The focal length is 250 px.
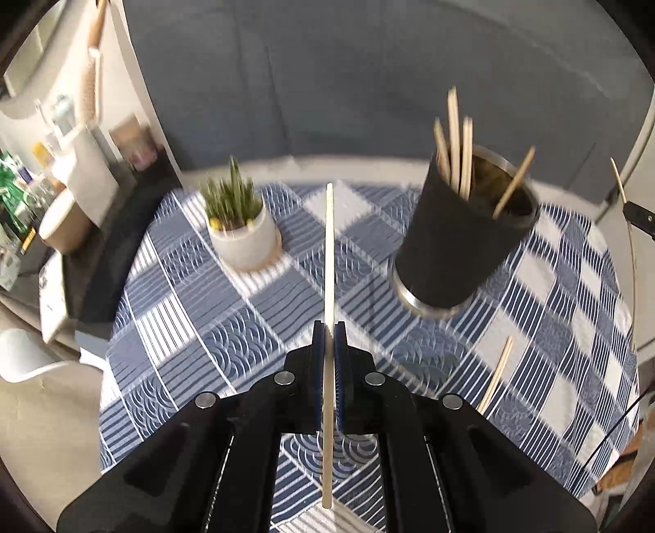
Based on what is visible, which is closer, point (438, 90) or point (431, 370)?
point (431, 370)

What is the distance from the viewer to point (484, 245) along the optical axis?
6.69 inches

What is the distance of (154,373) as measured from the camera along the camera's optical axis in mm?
231

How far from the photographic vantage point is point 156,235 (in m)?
0.34

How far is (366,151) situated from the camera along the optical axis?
16.06 inches

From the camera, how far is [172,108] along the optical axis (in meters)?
0.30

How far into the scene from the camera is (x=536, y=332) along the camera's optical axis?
0.25 metres

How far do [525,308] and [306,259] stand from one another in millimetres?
322

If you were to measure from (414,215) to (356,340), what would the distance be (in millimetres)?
144

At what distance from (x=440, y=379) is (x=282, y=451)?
0.604 feet

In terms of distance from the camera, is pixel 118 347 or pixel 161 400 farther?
pixel 118 347

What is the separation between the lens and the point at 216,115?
333mm

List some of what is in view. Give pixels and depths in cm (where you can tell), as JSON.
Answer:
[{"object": "grey sofa", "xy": [368, 82], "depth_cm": 29.4}, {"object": "black cup", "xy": [462, 242], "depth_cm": 17.9}, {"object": "pale chopstick", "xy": [328, 254]}, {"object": "white pot", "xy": [241, 230], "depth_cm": 25.2}]

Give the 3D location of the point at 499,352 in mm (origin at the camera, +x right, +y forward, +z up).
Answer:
(216, 246, -107)

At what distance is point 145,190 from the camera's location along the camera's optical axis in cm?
33.4

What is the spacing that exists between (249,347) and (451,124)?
30.1 centimetres

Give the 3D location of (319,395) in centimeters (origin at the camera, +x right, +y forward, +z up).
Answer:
(-0.2, 7.3, -4.1)

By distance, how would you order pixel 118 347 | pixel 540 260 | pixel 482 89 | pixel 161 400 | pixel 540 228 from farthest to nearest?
pixel 540 228, pixel 540 260, pixel 482 89, pixel 118 347, pixel 161 400
